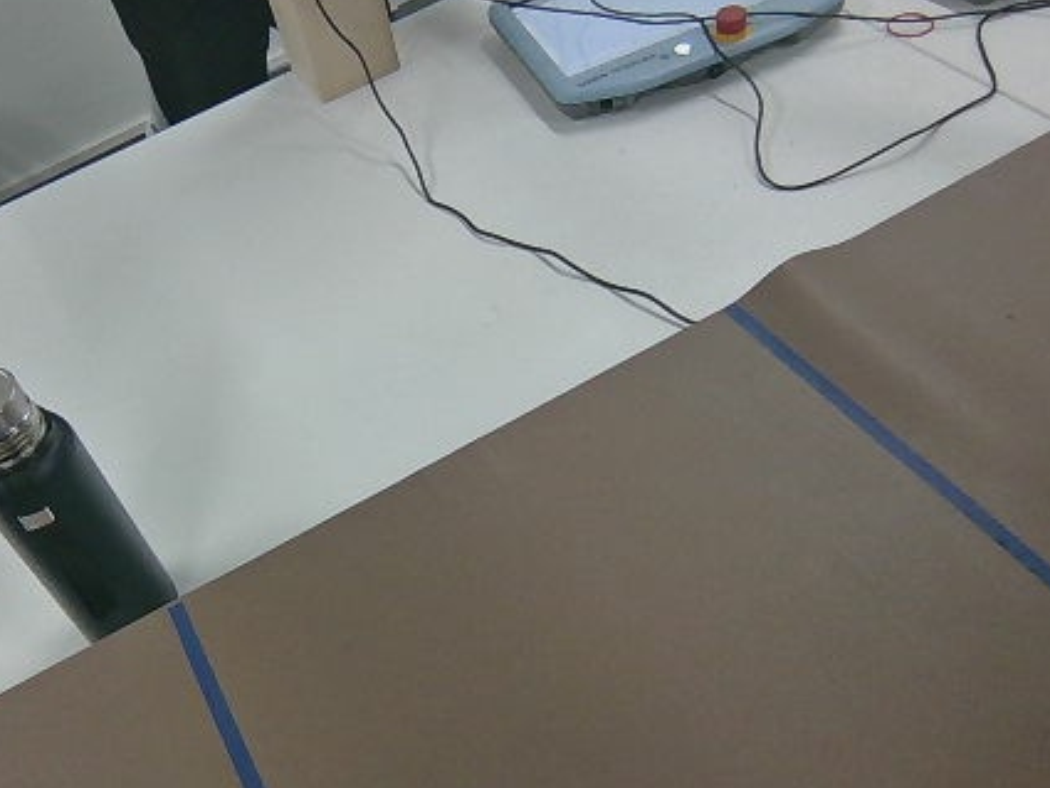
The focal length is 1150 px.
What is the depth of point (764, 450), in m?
0.666
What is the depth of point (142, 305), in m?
1.049
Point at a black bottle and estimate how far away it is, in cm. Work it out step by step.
Position in the image: (30, 470)
Opposite edges: (2, 532), (96, 469)
Span in pixels = √((96 - 2)² + (532 - 469)²) = 113 px
Real span ≈ 6.5 cm
Distance from the camera = focal length × real span / span in pixels = 1150 × 6.5 / 113 = 66.2 cm
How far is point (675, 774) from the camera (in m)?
0.556
